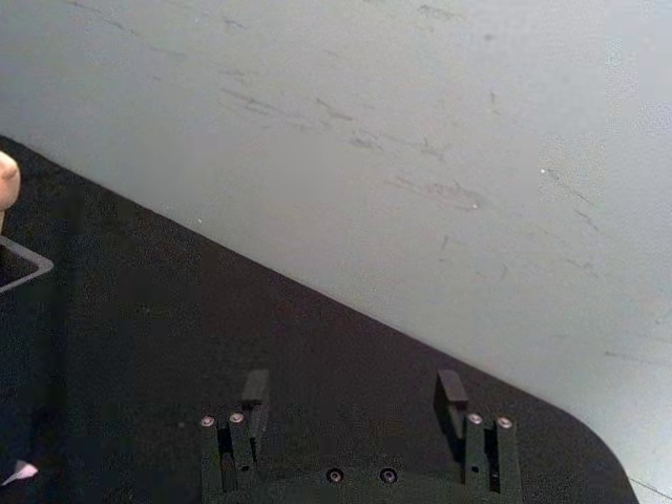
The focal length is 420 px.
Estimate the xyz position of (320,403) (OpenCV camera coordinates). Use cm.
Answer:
(-1.0, 11.7, 32.0)

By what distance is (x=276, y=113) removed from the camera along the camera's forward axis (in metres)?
0.402

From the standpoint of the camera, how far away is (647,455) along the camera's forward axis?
422 mm

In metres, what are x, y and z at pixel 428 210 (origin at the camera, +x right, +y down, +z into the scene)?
(0.091, -0.040, 0.394)

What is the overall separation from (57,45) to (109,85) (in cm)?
7.2

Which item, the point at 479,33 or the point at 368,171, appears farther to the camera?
the point at 368,171

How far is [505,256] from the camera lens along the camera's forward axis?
39.0cm

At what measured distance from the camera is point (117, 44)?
423 mm

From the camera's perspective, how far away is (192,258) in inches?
16.39

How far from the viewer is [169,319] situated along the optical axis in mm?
336

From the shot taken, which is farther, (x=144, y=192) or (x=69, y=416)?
(x=144, y=192)

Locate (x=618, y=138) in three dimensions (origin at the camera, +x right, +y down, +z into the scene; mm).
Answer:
(231, -93, 332)

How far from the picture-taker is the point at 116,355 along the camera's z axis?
0.291 m

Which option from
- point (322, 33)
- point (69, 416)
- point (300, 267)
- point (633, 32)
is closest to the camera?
point (69, 416)

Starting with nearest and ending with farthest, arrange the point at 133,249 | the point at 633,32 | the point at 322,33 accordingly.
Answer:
the point at 633,32 → the point at 322,33 → the point at 133,249

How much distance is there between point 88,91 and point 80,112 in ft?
0.093

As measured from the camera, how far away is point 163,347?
0.311 m

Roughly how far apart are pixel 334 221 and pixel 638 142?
10.56 inches

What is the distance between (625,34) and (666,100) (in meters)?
0.060

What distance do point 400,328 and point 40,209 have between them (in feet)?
1.249

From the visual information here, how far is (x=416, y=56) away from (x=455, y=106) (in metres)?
0.054

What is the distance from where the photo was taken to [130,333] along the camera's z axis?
0.310m

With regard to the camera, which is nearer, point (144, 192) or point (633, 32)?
point (633, 32)
